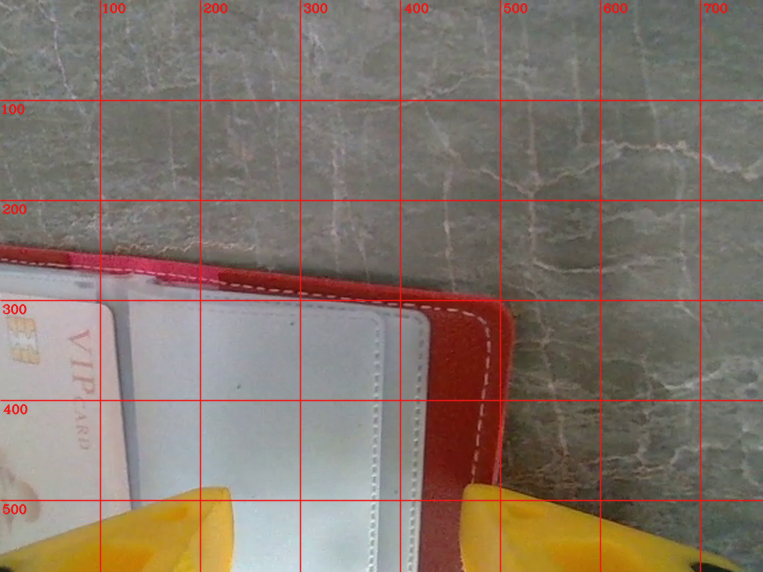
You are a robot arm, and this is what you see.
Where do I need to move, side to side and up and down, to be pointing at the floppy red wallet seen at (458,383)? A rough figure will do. The offset is 2cm right and 2cm up.
